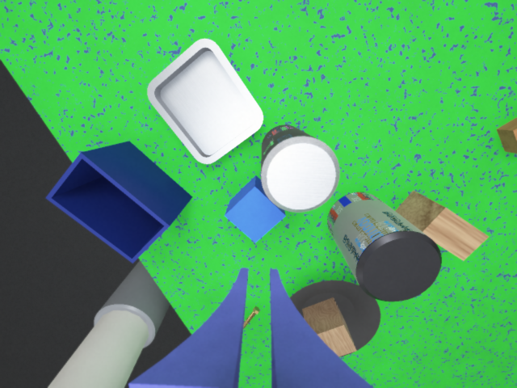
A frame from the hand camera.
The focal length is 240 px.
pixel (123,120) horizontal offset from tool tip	16 cm left
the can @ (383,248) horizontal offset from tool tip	10 cm right
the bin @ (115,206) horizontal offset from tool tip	17 cm left
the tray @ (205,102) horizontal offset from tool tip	6 cm left
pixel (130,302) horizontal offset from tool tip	19 cm left
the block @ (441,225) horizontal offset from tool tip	19 cm right
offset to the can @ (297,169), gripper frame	2 cm right, 6 cm up, 3 cm forward
